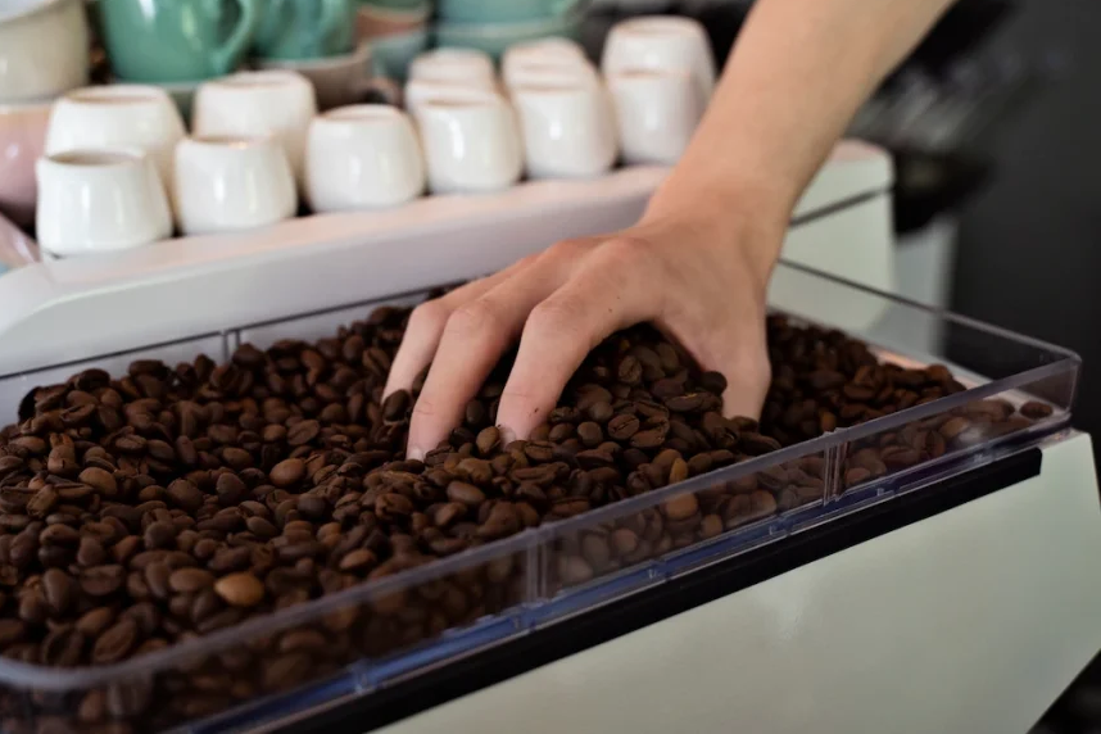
Q1. Roughly how far is the teal ceramic mug at <175, 25> from the beige ceramic cup at <9, 37> in the actual scene (centimeters)? A rough figure will do. Number only.
A1. 8

